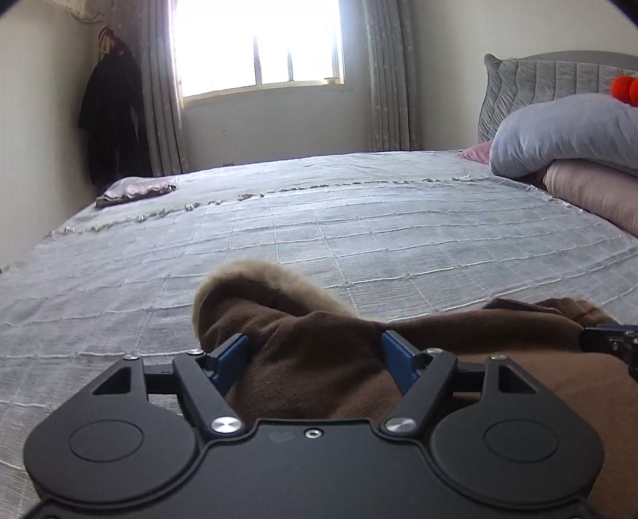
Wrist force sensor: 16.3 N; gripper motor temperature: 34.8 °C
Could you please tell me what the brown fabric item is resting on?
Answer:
The brown fabric item is resting on the bed.
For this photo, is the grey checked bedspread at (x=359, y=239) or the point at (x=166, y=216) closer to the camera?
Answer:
The grey checked bedspread at (x=359, y=239).
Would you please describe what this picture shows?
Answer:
A black gripper with blue-tipped fingers is in front of a brown fabric item on a bed with a grey spread, with pillows to the right and a bright curtained window behind.
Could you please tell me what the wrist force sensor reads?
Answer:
It reads 16.3 N.
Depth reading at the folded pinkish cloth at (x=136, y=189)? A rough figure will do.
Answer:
0.9 m.
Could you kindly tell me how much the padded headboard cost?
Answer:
I'm sorry, but the photo can't tell me what the headboard cost.
